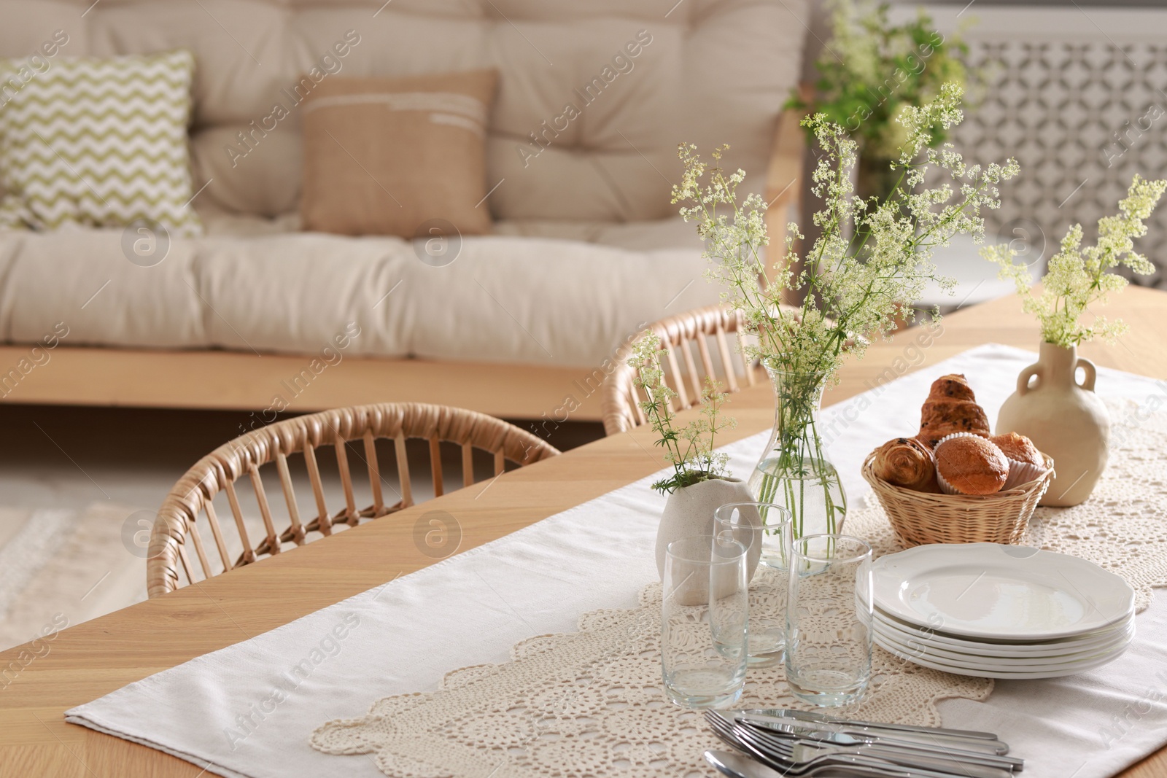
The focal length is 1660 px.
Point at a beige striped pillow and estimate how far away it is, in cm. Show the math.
Location: (398, 154)
Edges: (305, 177), (484, 133)
Size in the image = sqrt((484 - 305)^2 + (177 - 133)^2) = 184 px
Physical size: about 44.8 cm
Distance from the camera = focal length * physical size / size in the image = 1660 * 44.8 / 184 = 404.2 cm
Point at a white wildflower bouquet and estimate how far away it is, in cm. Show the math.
Location: (834, 279)
Edges: (753, 489), (949, 83)
Size in the image = sqrt((949 - 753)^2 + (489 - 83)^2) = 451 px
Physical size: about 42.0 cm
Distance from the camera = focal length * physical size / size in the image = 1660 * 42.0 / 451 = 154.6 cm
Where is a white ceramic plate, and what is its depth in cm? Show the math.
Location: (1006, 647)
Edges: (875, 620), (1132, 630)
Size in the image = sqrt((1132 - 875)^2 + (630 - 620)^2) = 257 px
Physical size: about 22.4 cm
Distance from the camera = focal length * physical size / size in the image = 1660 * 22.4 / 257 = 144.7 cm
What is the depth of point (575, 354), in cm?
347.2
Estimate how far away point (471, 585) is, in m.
1.625
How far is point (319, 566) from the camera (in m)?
1.660
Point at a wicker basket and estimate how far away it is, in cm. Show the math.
Location: (958, 512)
Edges: (884, 510), (1030, 512)
Size in the image = sqrt((1030 - 884)^2 + (512 - 510)^2) = 146 px
Physical size: about 14.5 cm
Distance from the camera = focal length * physical size / size in the image = 1660 * 14.5 / 146 = 164.9 cm
